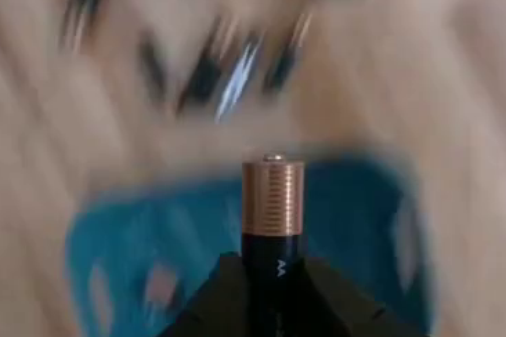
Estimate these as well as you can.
[INFO] Wrist camera up/down from the gripper's centerline toward the copper-topped battery @ <271, 214>: up
